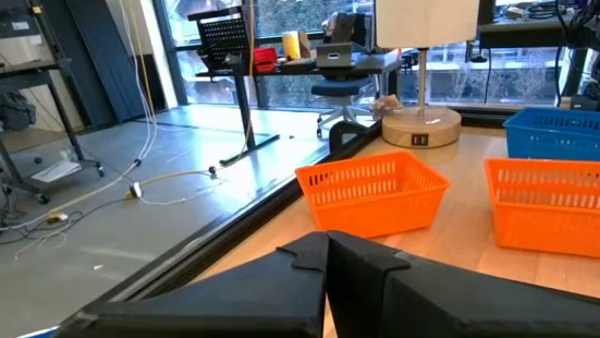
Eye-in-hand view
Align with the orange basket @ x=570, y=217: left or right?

Right.

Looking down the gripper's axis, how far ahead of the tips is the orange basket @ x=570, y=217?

20.9 cm.

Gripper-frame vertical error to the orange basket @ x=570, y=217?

Down by 8.7 cm.

